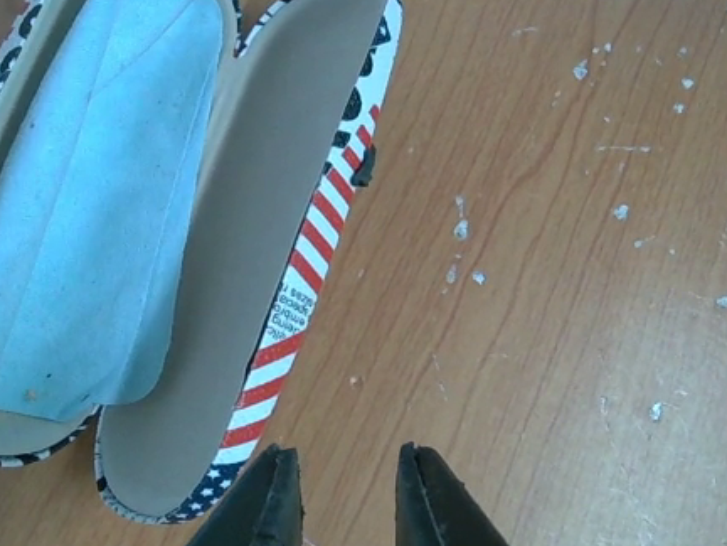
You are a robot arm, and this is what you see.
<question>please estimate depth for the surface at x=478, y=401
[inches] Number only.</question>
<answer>8.1</answer>
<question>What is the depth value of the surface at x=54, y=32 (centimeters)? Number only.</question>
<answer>16.7</answer>
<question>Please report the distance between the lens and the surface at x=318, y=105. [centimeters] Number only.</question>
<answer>17.5</answer>
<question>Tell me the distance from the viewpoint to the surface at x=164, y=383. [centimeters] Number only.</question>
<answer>17.3</answer>
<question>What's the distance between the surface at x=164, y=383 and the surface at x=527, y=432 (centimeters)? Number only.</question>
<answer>11.0</answer>
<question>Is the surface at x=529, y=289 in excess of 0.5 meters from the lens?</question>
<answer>no</answer>
